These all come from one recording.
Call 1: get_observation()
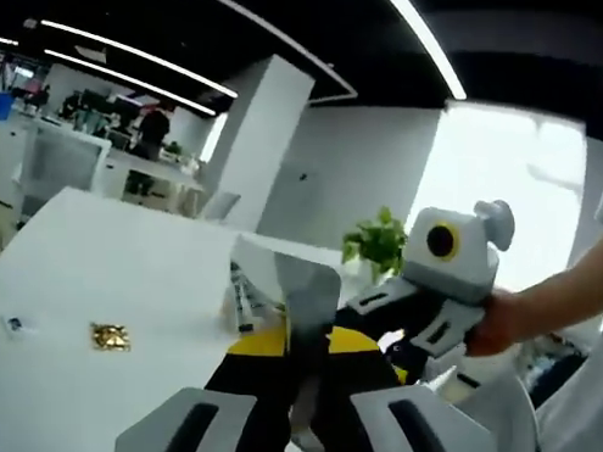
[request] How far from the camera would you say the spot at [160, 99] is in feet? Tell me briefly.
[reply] Roughly 16.0 feet.
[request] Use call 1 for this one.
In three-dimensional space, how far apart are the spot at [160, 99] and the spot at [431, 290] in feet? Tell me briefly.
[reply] roughly 21.5 feet
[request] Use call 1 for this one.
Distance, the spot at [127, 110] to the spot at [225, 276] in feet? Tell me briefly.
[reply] approx 15.6 feet
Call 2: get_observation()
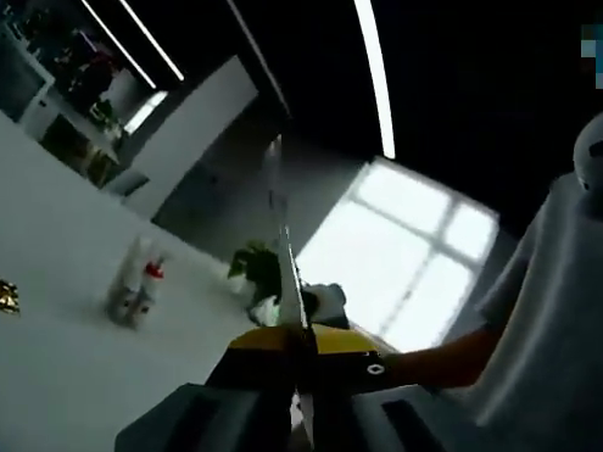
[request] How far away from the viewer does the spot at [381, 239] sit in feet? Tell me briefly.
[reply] 8.6 feet, roughly.
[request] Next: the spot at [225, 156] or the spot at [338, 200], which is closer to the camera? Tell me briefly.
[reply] It looks like the spot at [338, 200] is nearer.
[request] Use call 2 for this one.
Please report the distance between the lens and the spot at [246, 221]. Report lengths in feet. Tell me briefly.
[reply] Depth: 10.4 feet.
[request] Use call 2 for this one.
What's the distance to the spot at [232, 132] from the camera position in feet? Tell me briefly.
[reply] It's roughly 13.0 feet from the lens.
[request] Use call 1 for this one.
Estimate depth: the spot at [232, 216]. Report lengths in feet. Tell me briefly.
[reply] Estimated at 10.0 feet.
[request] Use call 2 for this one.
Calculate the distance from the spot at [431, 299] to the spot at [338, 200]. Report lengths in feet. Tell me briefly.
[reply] ~5.0 feet
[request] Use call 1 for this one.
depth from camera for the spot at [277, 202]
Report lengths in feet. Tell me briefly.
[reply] Looks like 13.4 feet.
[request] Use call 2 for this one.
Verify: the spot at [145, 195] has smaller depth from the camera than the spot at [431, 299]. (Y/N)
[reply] N
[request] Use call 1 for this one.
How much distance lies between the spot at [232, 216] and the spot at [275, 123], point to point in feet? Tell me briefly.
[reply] About 4.1 feet.
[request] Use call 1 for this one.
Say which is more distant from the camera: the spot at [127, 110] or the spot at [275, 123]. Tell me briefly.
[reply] The farther one is the spot at [127, 110].
